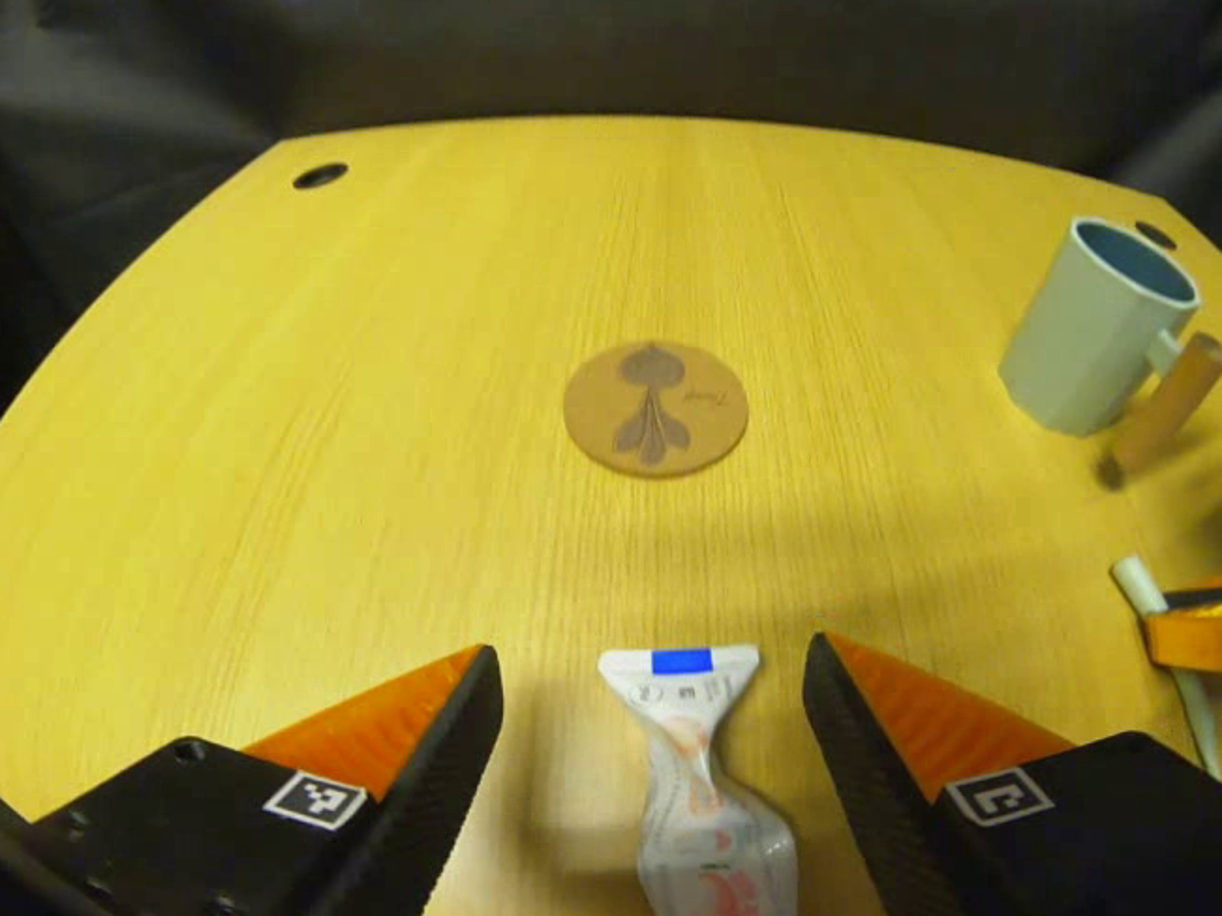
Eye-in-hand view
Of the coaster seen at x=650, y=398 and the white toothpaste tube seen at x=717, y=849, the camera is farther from the coaster.
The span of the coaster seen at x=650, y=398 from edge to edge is 3.2 inches.
